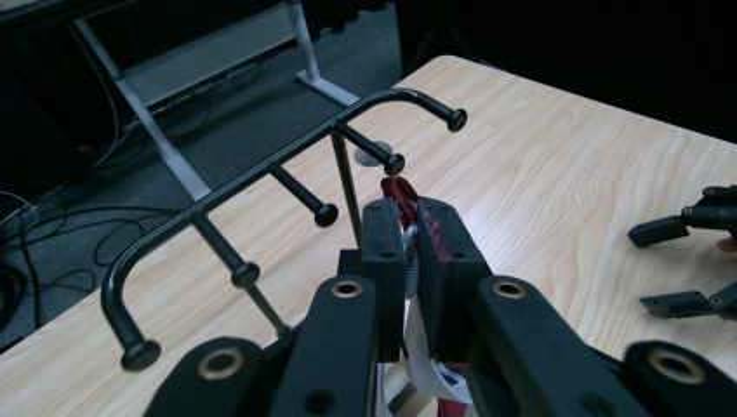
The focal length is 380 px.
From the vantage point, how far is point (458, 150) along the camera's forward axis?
1.512ft

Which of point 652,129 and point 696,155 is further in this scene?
point 652,129

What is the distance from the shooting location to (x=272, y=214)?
43.4 centimetres

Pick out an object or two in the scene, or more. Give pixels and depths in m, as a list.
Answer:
- black peg rack [301, 198]: 0.174 m

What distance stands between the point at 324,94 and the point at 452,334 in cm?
178.7

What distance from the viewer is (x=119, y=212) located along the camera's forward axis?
4.706 ft

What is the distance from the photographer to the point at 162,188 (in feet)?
4.889

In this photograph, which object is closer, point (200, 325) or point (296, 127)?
point (200, 325)

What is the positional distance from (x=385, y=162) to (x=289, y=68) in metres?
1.974

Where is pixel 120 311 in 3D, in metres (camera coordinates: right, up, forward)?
(-0.099, -0.041, 0.150)

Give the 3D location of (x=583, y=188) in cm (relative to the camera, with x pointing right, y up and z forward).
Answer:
(22.6, 2.2, 39.7)

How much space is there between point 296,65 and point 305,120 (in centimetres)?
51.6

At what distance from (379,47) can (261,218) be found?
181.6 centimetres

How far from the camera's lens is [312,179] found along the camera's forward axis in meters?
0.461

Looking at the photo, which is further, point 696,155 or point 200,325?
point 696,155

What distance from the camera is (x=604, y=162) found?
41.6 cm

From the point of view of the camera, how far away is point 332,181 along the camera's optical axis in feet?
1.493

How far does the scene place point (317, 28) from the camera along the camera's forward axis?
2141mm
